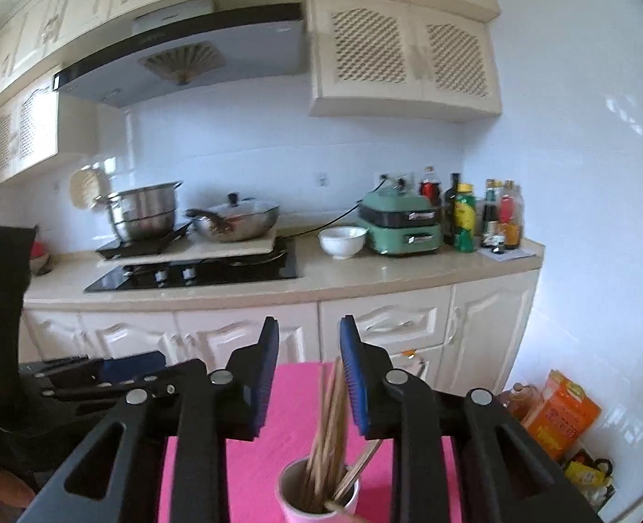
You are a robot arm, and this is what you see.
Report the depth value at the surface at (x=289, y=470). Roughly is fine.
23 centimetres from the camera.
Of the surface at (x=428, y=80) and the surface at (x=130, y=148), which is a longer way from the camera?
I'd go with the surface at (x=130, y=148).
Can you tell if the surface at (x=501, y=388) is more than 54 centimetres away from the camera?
Yes
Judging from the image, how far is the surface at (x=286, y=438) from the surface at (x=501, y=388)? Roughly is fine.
About 112 centimetres apart.
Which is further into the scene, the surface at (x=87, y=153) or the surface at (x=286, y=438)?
The surface at (x=87, y=153) lies farther out.
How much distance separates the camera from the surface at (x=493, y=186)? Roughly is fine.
About 88 centimetres from the camera.
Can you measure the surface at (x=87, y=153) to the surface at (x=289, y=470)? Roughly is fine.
Estimated: 148 centimetres.
